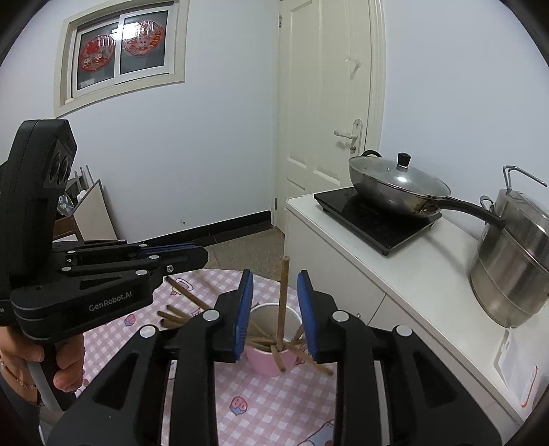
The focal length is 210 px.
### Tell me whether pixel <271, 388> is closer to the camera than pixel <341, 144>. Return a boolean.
true

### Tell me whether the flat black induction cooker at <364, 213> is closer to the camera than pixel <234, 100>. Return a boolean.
true

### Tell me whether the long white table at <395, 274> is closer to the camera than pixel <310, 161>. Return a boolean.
true

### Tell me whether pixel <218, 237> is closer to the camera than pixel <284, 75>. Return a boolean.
false

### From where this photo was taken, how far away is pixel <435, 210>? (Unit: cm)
40.4 centimeters

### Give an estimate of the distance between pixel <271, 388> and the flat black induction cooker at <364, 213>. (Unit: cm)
45.1 centimeters

